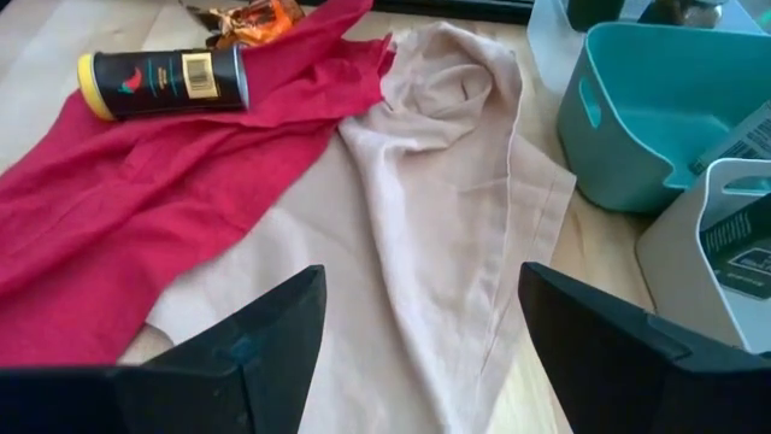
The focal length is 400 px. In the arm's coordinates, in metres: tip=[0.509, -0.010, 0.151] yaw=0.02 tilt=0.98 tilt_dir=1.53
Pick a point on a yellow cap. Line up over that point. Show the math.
Yellow cap: at (90, 87)
Where the gripper would land: (385, 392)
Offset right in the picture ≈ -0.209 m
Offset up in the picture ≈ 0.181 m
Picture right, in the arm's axes = (cos(yaw), sin(yaw)) = (cos(0.02), sin(0.02)) = (1.000, 0.020)
Picture up, in the arm's axes = (-sin(yaw), cos(yaw)) = (-0.020, 1.000)
Move = offset right × picture right + offset up × picture up = -0.209 × (1.000, 0.020) + 0.181 × (-0.020, 1.000) = (-0.213, 0.177) m
New position = tip + move = (0.509, -0.010) + (-0.213, 0.177) = (0.296, 0.167) m
Distance to move = √((-0.213)² + 0.177²) = 0.277 m
Lined up to begin with (within 0.02 m)? 0.277 ≥ 0.02, so no
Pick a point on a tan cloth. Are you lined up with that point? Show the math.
Tan cloth: at (446, 181)
Where the gripper would land: (385, 392)
Offset right in the picture ≈ 0.045 m
Offset up in the picture ≈ 0.150 m
Picture right, in the arm's axes = (cos(yaw), sin(yaw)) = (cos(0.02), sin(0.02)) = (1.000, 0.020)
Picture up, in the arm's axes = (-sin(yaw), cos(yaw)) = (-0.020, 1.000)
Move = offset right × picture right + offset up × picture up = 0.045 × (1.000, 0.020) + 0.150 × (-0.020, 1.000) = (0.042, 0.151) m
New position = tip + move = (0.509, -0.010) + (0.042, 0.151) = (0.551, 0.141) m
Distance to move = √(0.042² + 0.151²) = 0.157 m
Lined up (within 0.02 m)? 0.157 ≥ 0.02, so no
